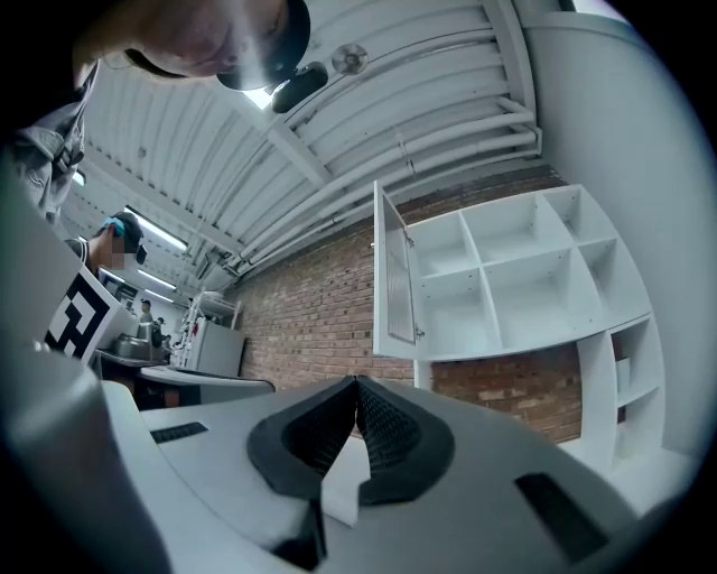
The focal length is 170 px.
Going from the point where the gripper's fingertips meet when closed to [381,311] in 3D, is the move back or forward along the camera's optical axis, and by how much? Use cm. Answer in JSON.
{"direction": "forward", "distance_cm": 29.0}

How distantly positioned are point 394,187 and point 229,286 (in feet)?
11.578

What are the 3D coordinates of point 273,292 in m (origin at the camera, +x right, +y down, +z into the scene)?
(-1.041, 0.036, 1.932)

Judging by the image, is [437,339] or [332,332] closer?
[437,339]

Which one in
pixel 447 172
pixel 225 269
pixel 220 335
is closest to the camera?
pixel 447 172

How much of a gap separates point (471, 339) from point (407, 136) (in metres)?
1.634

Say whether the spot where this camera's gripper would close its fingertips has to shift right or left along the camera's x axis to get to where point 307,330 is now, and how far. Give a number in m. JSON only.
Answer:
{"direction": "left", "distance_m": 0.427}

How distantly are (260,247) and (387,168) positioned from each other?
1.844m

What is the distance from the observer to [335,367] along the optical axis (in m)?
1.085

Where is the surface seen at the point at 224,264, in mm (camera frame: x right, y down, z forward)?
(-2282, -425, 2407)

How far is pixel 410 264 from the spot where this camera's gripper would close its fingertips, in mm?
670

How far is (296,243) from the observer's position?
78.04 inches

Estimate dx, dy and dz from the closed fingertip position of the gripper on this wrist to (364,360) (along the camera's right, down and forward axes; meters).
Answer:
(0.040, 0.390, 0.895)

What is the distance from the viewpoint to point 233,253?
2.332 meters

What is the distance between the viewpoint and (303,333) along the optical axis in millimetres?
1375

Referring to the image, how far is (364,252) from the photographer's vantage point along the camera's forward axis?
1.385 metres

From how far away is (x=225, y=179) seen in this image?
4.703 ft

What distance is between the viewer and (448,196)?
1.176m

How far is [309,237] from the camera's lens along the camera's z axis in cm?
187.9

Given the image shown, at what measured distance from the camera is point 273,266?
88.74 inches

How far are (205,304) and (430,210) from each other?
3.051m

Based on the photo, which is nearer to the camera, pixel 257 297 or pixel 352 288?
pixel 352 288

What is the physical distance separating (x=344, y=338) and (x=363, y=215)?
1.155m

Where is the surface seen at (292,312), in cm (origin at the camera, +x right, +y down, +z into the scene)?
(-64.3, 22.5, 156.7)

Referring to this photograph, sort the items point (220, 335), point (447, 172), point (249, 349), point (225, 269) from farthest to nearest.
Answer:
point (225, 269) > point (249, 349) > point (220, 335) > point (447, 172)

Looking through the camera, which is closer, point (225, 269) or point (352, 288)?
point (352, 288)

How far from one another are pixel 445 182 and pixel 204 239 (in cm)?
355.1
